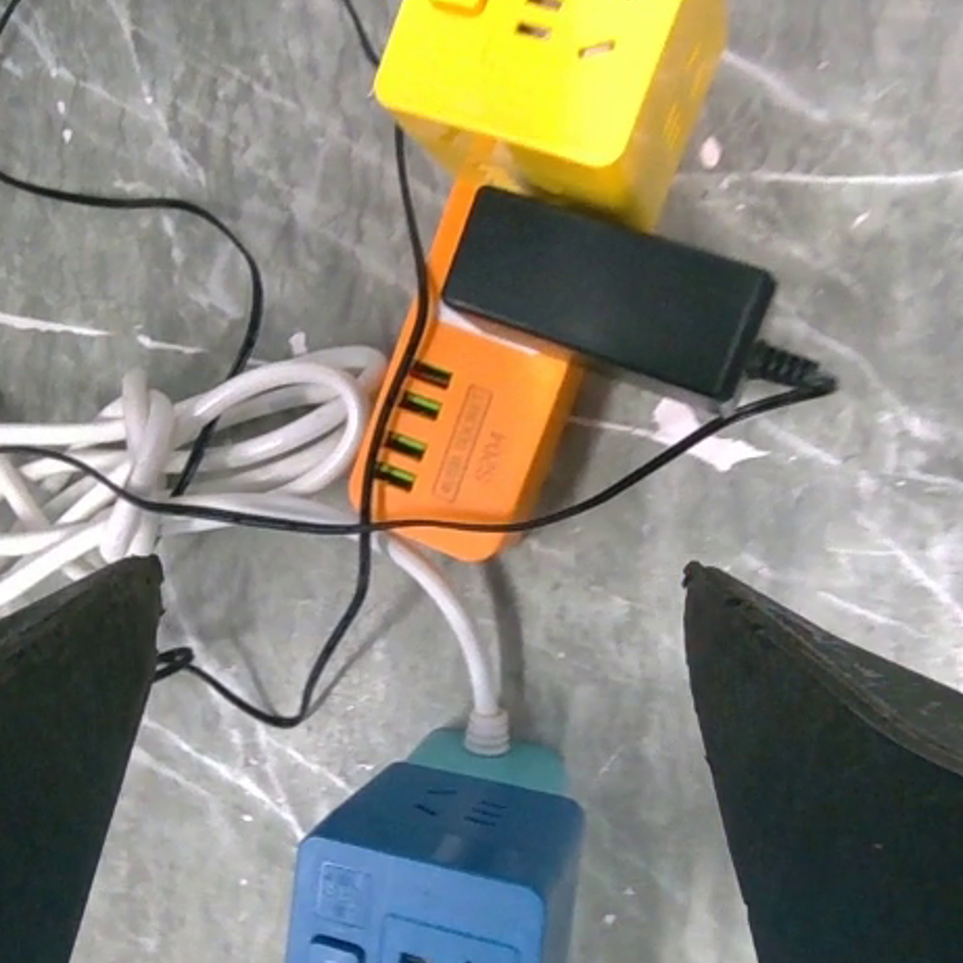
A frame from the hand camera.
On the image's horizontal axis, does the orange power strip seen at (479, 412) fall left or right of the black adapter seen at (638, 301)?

Left

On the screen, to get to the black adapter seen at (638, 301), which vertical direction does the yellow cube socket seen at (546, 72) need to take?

Down

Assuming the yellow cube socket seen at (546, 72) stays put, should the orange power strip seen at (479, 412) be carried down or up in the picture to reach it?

Up

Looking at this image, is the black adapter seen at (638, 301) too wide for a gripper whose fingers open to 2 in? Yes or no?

No

